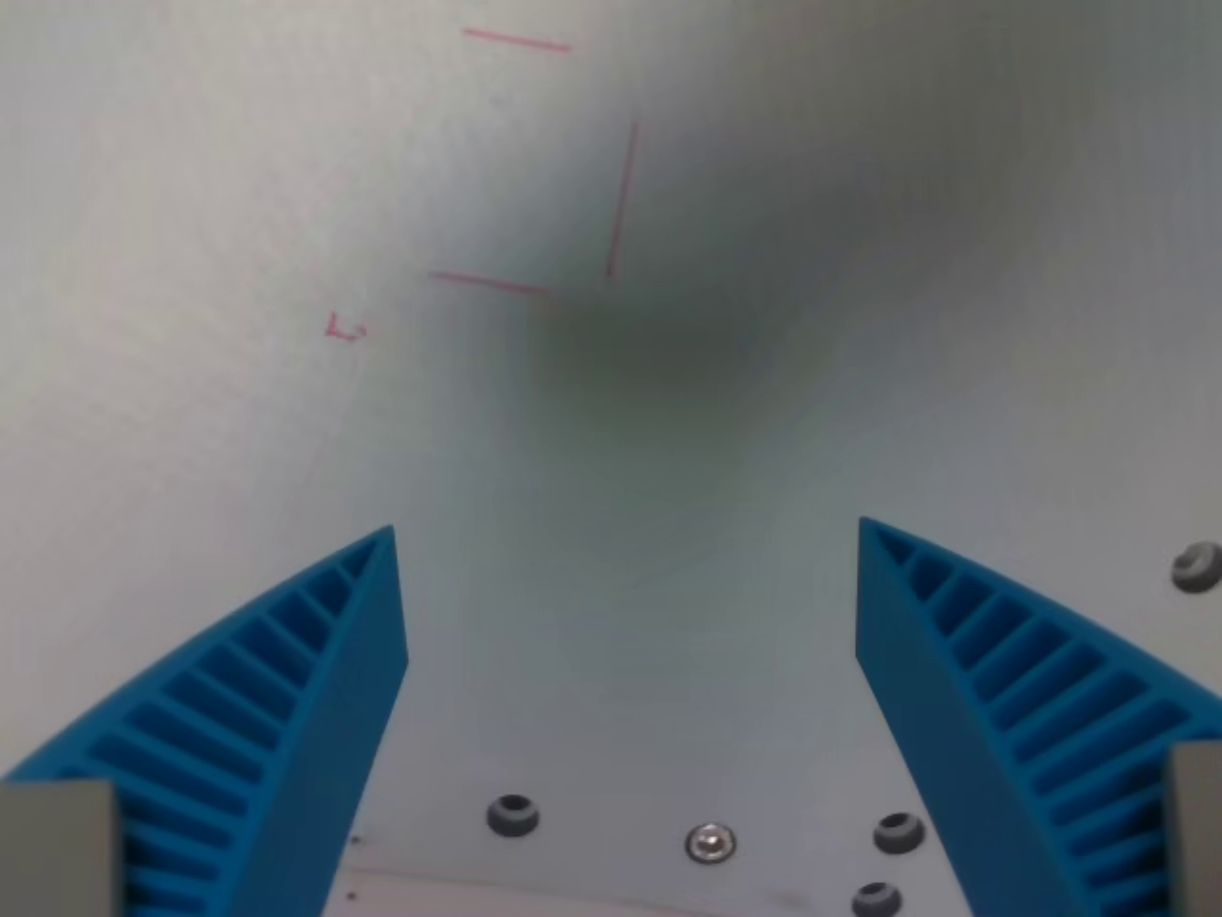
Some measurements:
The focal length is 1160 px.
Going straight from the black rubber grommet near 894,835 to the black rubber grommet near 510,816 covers 5.3 inches.
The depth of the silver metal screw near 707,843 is 16.0 inches.
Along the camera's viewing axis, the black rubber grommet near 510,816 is 15.8 inches out.
